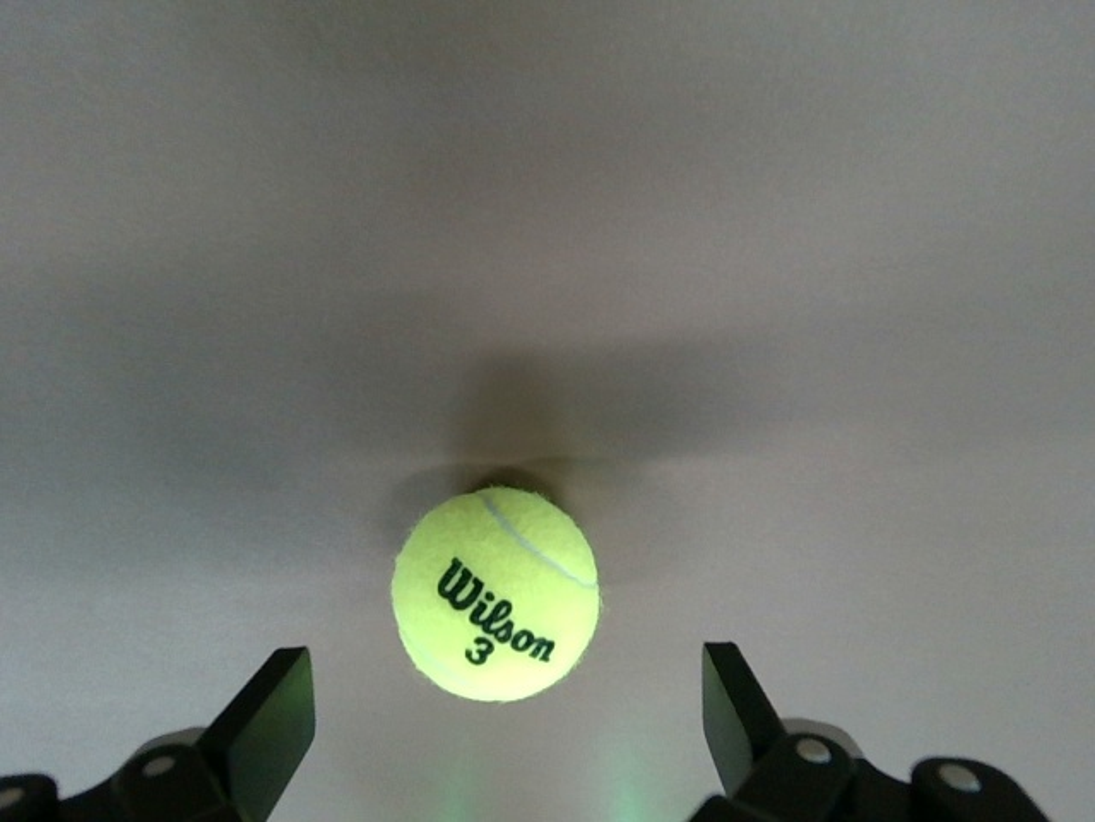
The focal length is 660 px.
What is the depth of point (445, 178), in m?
0.171
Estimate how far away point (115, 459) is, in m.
0.234
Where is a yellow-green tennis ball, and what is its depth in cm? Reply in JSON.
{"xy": [497, 598], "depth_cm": 19.1}
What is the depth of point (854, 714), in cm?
32.1
